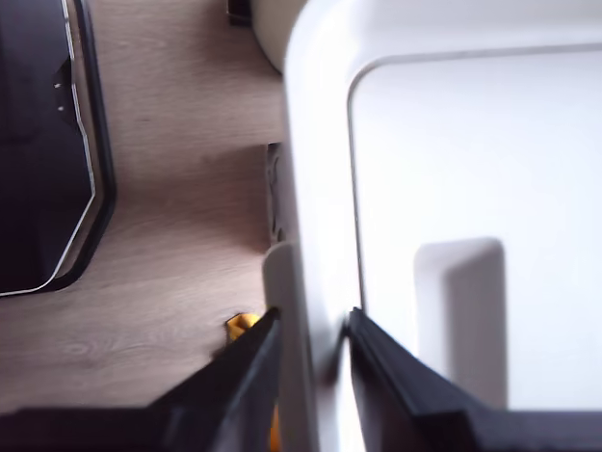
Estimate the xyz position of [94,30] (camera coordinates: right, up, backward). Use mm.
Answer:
(-329, 313, -711)

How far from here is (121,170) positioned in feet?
2.424

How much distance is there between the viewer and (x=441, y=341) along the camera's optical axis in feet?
0.483

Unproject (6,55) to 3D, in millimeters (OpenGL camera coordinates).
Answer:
(-388, 225, -584)

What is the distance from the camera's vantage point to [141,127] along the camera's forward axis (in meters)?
0.737

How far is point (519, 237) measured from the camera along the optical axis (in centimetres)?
14.1

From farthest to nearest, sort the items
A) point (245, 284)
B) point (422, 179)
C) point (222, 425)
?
point (245, 284), point (422, 179), point (222, 425)

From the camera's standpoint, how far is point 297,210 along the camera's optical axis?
10.6 cm

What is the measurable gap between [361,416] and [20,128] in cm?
65.6

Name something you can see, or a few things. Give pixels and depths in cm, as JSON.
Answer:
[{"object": "wooden floor", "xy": [176, 248], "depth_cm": 76.9}]

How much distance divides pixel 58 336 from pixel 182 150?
0.383 m

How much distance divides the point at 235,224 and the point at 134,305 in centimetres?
22.4

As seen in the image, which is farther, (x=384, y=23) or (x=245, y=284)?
(x=245, y=284)

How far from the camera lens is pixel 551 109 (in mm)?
135

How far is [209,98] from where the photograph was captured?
74.9 centimetres

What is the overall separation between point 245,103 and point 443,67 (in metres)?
0.666

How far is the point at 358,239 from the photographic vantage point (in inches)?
5.16

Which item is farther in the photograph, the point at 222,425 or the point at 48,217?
the point at 48,217
